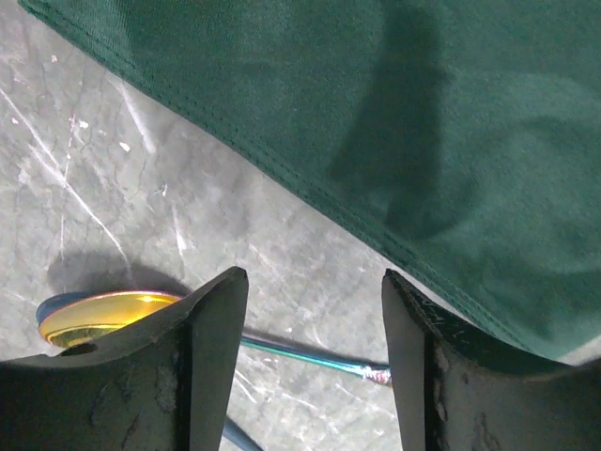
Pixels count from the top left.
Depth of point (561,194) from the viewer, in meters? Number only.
0.131

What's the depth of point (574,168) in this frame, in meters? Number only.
0.125

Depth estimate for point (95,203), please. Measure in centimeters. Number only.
17.1

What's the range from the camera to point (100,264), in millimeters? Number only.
190

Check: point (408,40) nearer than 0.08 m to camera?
No.

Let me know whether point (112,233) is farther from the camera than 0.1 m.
Yes.

